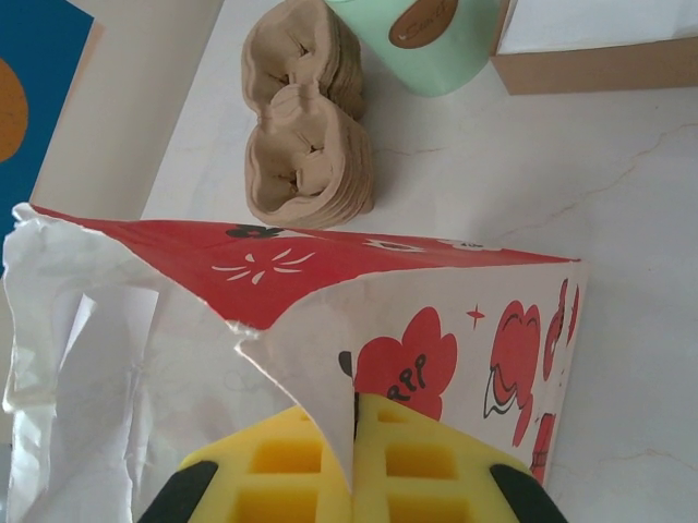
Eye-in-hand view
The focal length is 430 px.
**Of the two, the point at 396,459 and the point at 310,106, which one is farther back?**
point at 310,106

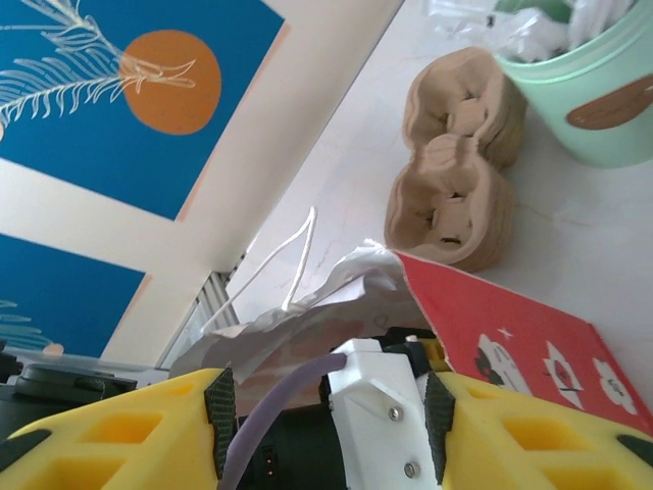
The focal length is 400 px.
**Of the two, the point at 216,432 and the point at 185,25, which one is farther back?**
point at 185,25

